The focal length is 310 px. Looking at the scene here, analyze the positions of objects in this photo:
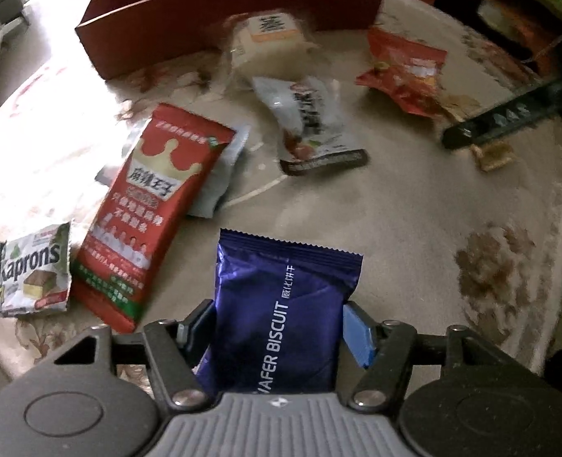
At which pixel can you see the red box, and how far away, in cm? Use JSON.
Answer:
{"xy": [234, 10], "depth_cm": 20.8}

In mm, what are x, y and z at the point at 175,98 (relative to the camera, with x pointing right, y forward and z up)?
(-82, 215, 102)

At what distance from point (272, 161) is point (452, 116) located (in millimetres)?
153

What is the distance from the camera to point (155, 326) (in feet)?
0.31

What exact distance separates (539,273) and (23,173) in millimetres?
422

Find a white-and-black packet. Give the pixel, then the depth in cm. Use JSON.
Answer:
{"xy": [308, 121], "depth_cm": 19.3}

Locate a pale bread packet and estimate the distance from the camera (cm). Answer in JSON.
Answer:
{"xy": [272, 42], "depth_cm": 18.9}

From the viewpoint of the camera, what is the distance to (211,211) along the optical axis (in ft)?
0.56

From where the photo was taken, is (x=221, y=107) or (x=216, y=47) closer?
(x=221, y=107)

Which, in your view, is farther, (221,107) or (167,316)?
(221,107)

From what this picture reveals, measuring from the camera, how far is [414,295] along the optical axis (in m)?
0.16

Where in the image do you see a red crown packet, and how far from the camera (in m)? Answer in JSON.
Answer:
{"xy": [148, 211], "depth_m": 0.158}

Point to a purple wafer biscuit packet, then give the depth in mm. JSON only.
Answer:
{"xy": [279, 298], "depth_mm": 137}

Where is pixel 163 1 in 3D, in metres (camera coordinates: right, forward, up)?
(-0.091, 0.178, 0.178)

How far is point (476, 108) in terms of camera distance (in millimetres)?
224

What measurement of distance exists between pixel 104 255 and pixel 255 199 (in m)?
0.10

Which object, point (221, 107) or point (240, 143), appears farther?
point (221, 107)

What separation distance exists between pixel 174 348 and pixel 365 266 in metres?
0.12

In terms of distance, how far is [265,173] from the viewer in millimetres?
189

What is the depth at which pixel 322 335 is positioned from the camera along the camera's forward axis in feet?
0.43

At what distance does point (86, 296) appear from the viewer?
0.497 feet

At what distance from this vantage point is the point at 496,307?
159 millimetres
